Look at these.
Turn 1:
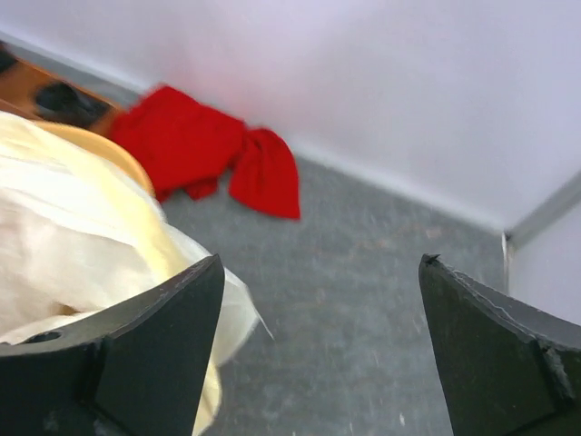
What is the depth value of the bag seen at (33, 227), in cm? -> approx. 26.5 cm
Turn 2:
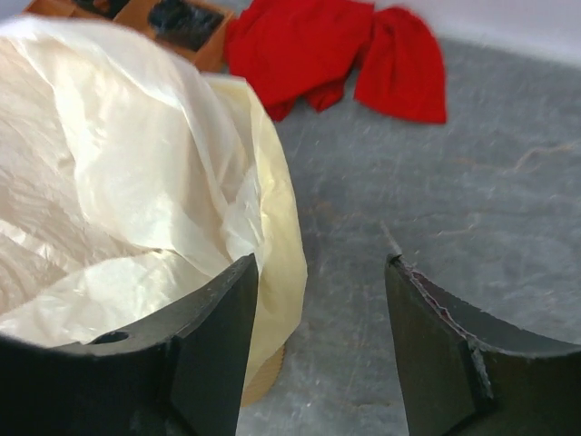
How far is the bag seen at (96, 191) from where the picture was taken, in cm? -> approx. 19.8 cm
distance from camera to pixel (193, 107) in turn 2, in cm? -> approx. 18.8 cm
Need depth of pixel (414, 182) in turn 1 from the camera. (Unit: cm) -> approx. 71.3 cm
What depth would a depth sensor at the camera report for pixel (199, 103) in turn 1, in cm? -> approx. 73.3 cm
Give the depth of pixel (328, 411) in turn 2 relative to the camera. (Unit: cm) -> approx. 40.1 cm
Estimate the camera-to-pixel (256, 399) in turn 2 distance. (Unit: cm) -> approx. 41.7 cm
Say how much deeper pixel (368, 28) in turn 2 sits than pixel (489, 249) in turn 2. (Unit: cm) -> approx. 10.6 cm
